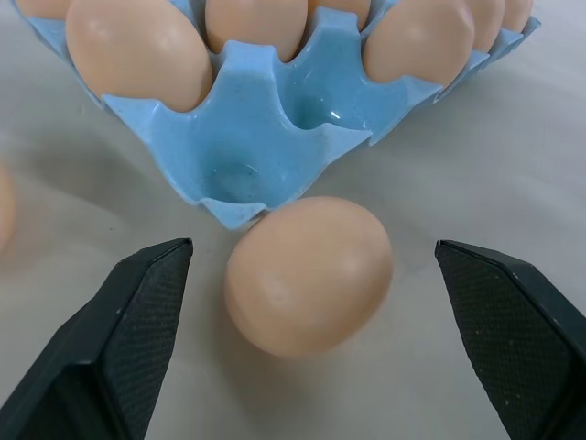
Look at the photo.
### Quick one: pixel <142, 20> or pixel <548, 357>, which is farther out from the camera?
Given pixel <548, 357> and pixel <142, 20>, the farther one from the lens is pixel <142, 20>.

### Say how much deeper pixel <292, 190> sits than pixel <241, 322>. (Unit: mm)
The front-to-back separation from pixel <241, 322> back to pixel <292, 190> is 32 mm.

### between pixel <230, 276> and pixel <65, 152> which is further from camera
Of pixel <230, 276> and pixel <65, 152>, the one with the larger depth is pixel <65, 152>.

